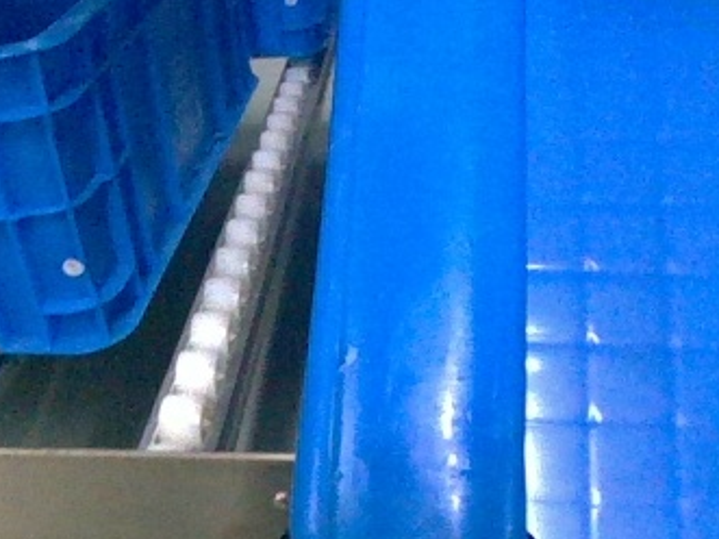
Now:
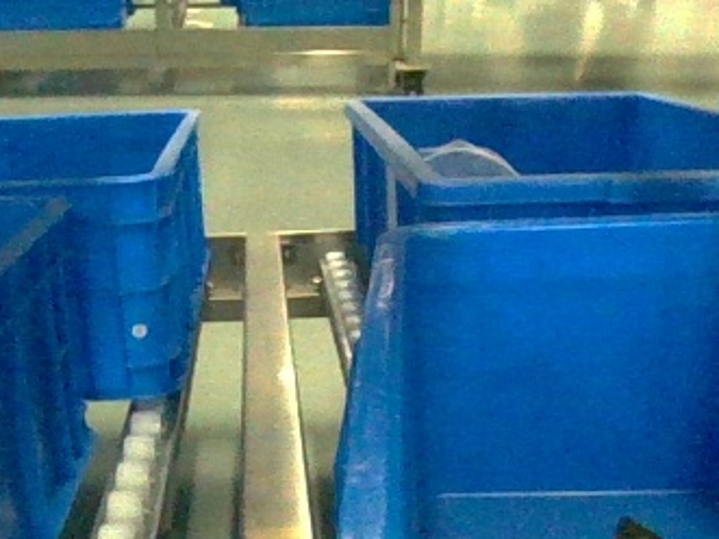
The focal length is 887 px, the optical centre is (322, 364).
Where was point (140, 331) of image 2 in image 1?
[291, 0]
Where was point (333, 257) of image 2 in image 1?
out of view
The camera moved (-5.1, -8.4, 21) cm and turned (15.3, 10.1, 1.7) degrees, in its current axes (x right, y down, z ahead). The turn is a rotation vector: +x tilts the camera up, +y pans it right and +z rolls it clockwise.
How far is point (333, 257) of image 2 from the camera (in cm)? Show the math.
Match in image 1: out of view, so can't triangulate
Depth by eye ≈ 96.1 cm
